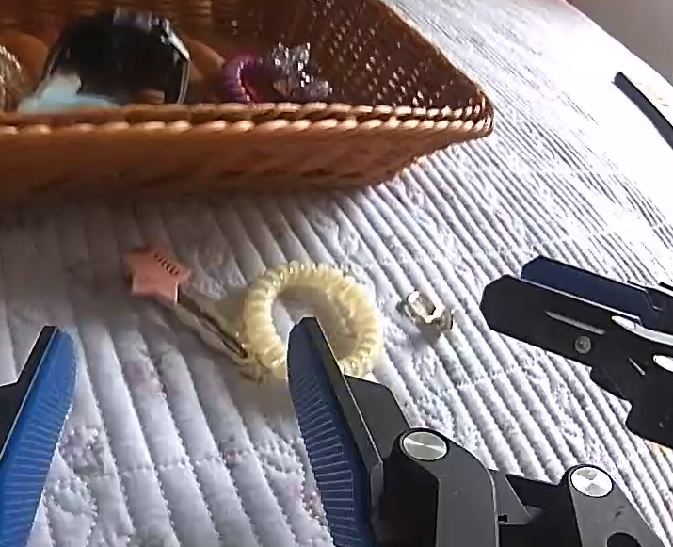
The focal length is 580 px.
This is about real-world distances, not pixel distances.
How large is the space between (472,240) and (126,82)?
0.623 ft

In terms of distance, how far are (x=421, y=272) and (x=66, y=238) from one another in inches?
6.07

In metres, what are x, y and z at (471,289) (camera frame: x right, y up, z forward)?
(0.065, -0.009, 0.273)

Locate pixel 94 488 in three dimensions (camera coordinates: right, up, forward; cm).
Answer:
(-6.2, -6.1, 14.1)

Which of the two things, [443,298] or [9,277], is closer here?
[9,277]

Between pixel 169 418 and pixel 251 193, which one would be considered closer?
pixel 169 418

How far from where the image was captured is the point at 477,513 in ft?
0.241

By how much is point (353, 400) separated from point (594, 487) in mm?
44

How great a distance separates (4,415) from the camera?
80mm

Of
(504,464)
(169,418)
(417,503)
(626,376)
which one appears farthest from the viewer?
(504,464)

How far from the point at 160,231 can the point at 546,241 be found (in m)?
0.231

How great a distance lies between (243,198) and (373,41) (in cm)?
13.8

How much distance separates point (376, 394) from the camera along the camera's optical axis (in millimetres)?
101

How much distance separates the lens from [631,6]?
1.762 m

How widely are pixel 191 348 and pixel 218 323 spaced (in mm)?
13

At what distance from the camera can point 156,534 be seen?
14.1 cm

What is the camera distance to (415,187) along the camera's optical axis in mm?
316

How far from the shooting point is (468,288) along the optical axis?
272 millimetres

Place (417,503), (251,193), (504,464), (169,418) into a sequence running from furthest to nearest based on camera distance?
1. (251,193)
2. (504,464)
3. (169,418)
4. (417,503)

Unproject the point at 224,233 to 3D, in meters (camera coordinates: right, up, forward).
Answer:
(-0.045, 0.016, 0.229)

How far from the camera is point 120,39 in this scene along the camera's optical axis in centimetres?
20.0

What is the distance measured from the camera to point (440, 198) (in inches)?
12.53

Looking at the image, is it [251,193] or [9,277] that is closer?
[9,277]
